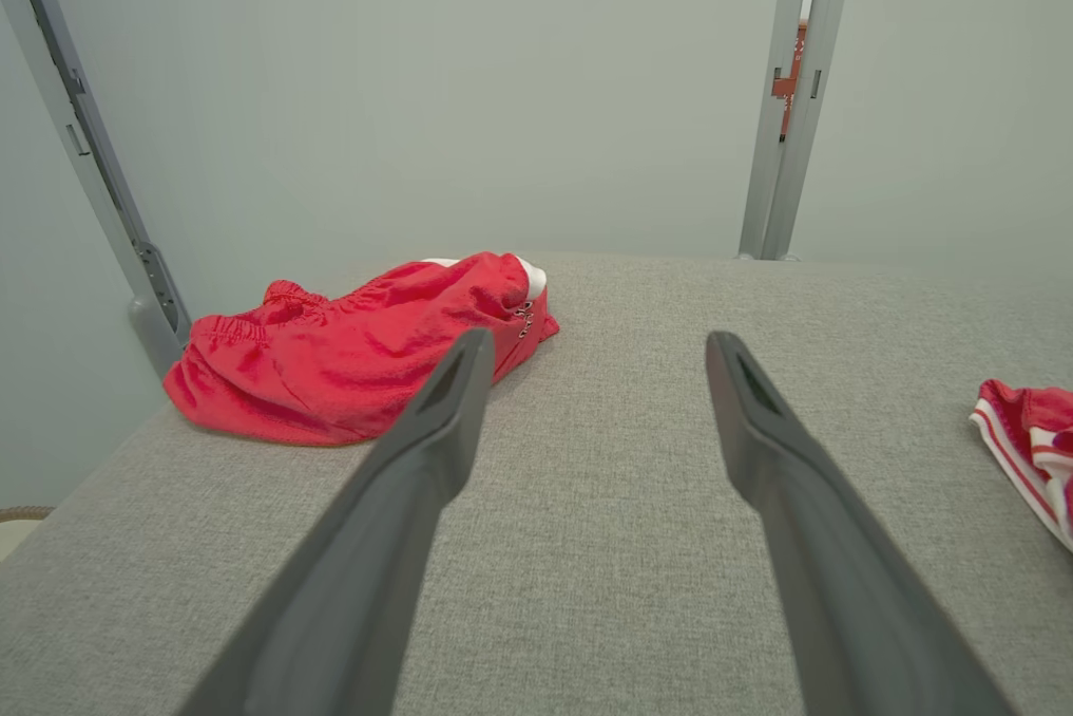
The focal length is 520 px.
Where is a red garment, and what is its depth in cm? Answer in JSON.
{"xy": [304, 371], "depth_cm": 27.5}
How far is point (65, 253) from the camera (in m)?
0.566
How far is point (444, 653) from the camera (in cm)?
18.7
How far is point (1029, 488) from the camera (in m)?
0.234
